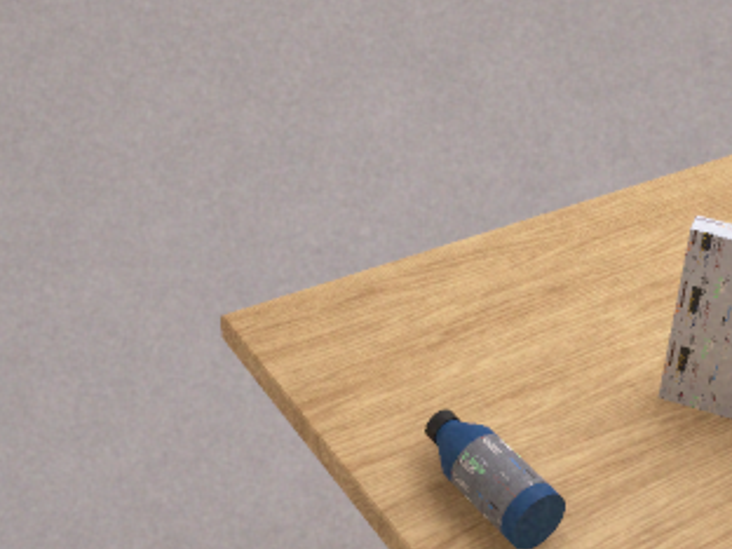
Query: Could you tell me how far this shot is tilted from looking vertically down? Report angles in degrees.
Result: 55
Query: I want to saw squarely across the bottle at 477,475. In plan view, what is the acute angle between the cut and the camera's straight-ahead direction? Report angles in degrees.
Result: 57
